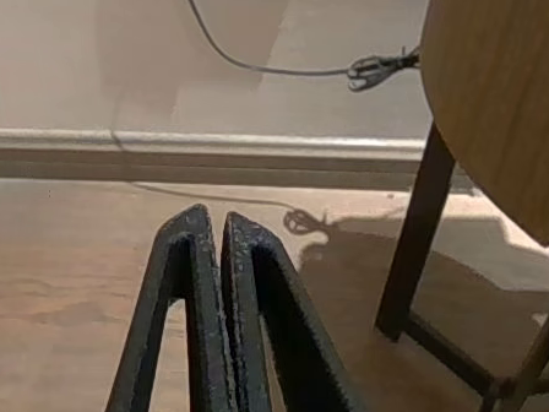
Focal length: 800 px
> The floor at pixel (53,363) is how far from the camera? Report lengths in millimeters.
about 836 mm
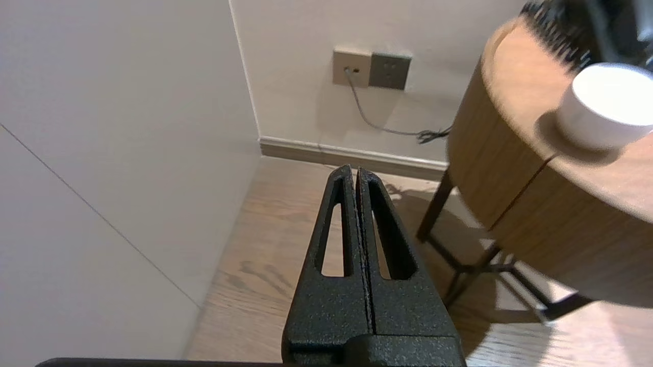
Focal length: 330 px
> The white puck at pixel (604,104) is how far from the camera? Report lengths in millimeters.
about 295 mm
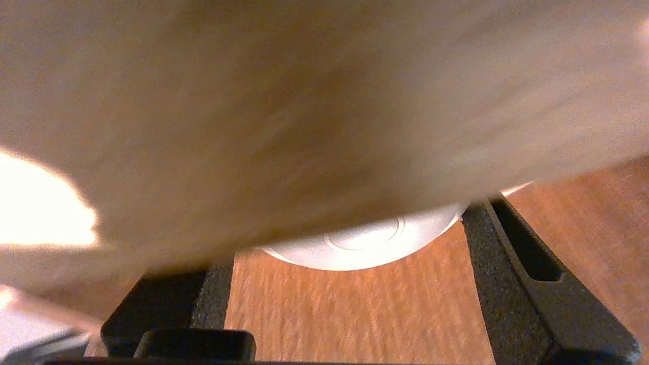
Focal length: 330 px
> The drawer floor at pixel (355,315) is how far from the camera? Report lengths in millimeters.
about 210 mm
